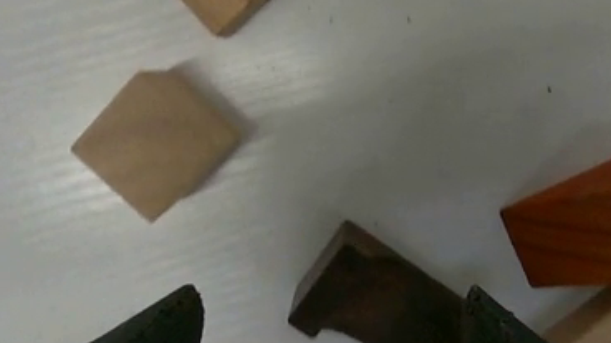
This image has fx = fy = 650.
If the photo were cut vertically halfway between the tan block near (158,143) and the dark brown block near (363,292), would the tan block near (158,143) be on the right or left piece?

Left

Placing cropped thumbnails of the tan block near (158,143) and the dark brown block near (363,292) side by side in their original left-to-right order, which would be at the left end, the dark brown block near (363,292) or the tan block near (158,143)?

The tan block

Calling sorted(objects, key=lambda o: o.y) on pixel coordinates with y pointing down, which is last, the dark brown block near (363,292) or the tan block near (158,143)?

The dark brown block

